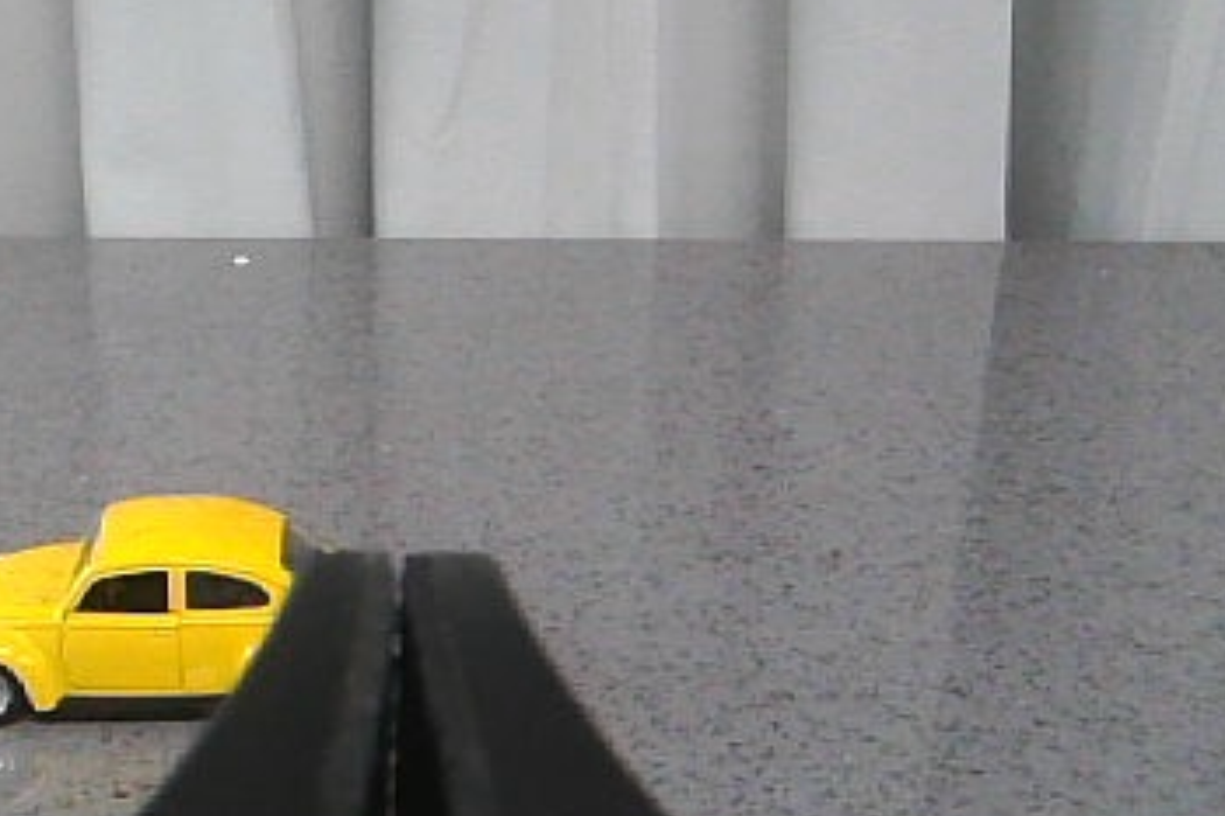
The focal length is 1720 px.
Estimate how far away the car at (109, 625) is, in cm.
37.7
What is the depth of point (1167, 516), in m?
0.486
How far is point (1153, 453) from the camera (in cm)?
53.1
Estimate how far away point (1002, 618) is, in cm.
42.9
